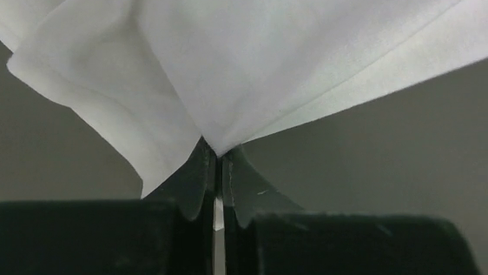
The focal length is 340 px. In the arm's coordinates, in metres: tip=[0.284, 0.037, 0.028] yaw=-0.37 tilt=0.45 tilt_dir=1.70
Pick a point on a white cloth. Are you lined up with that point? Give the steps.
White cloth: at (229, 16)
Going straight down, the gripper lands at: (224, 131)
Offset right in the picture: about -0.001 m
Offset up in the picture: about 0.051 m
Picture right, in the arm's axes = (cos(yaw), sin(yaw)) = (cos(-0.37), sin(-0.37)) = (0.932, -0.362)
Picture up, in the arm's axes = (-sin(yaw), cos(yaw)) = (0.362, 0.932)
Move = offset right * picture right + offset up * picture up = -0.001 * (0.932, -0.362) + 0.051 * (0.362, 0.932) = (0.018, 0.048) m
Target = tip + move = (0.284, 0.037) + (0.018, 0.048) = (0.302, 0.085) m
Distance to move = sqrt(0.018^2 + 0.048^2) = 0.051 m
Lined up (within 0.02 m)? 0.051 >= 0.02, so no
